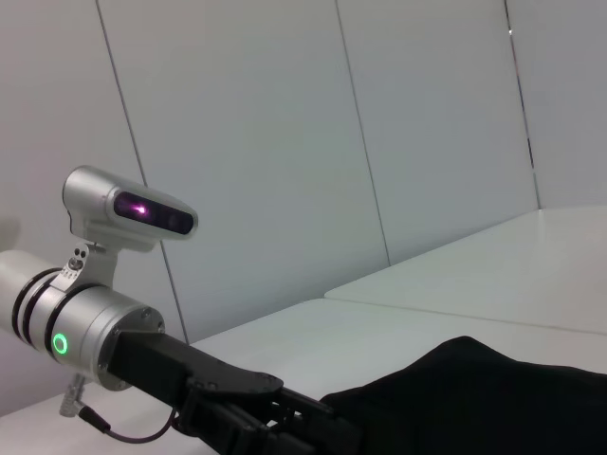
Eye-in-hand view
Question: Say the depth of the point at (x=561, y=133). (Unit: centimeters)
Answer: Roughly 112.3 cm

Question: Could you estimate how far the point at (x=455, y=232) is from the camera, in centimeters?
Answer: Roughly 111.4 cm

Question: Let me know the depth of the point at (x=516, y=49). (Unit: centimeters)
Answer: Roughly 115.9 cm

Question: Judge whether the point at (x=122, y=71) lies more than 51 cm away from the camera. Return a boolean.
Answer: True

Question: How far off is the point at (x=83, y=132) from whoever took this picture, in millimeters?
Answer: Roughly 797 mm

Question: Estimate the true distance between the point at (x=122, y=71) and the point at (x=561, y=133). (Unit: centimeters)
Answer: Roughly 81.3 cm

